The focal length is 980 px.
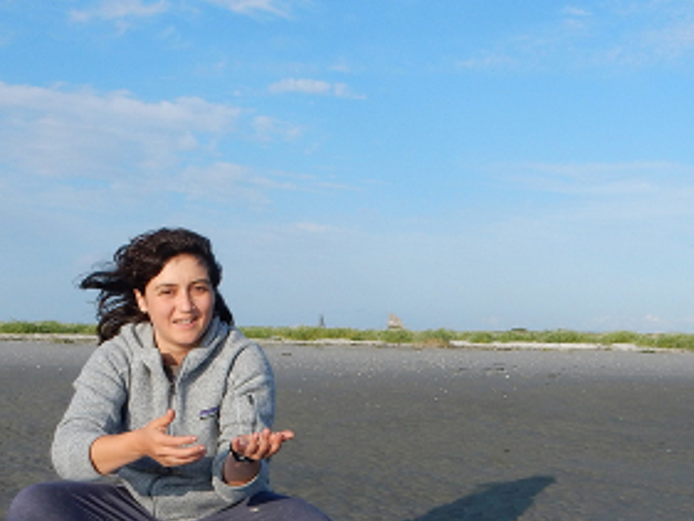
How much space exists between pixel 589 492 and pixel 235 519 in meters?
4.48

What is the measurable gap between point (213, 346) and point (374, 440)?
658 cm

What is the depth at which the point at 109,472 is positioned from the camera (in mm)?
3703

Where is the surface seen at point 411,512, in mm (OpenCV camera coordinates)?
(453, 1773, 6854)

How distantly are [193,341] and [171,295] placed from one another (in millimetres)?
211

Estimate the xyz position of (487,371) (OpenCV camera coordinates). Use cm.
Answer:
(314, 248, 2162)

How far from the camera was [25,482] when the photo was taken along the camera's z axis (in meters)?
8.05

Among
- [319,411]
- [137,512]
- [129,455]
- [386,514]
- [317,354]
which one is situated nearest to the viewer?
[129,455]

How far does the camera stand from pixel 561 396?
52.2 ft

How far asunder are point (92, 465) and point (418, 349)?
29752 millimetres

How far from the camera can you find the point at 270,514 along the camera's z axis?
3.94m

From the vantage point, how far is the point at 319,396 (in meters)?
15.3

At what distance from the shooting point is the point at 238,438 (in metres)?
3.61

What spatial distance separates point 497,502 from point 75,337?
3098 centimetres

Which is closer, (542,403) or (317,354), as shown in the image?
(542,403)

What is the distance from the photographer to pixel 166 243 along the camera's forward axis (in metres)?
4.12

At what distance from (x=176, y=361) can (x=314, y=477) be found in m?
4.34

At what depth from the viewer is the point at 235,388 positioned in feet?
13.3

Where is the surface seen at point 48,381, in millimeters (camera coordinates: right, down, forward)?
(-5034, 2072, 17393)

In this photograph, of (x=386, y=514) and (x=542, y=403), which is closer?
(x=386, y=514)

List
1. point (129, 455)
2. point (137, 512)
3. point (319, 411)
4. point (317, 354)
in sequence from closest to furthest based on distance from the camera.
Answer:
1. point (129, 455)
2. point (137, 512)
3. point (319, 411)
4. point (317, 354)

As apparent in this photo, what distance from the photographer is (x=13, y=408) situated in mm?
13296

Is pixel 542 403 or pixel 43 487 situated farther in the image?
pixel 542 403
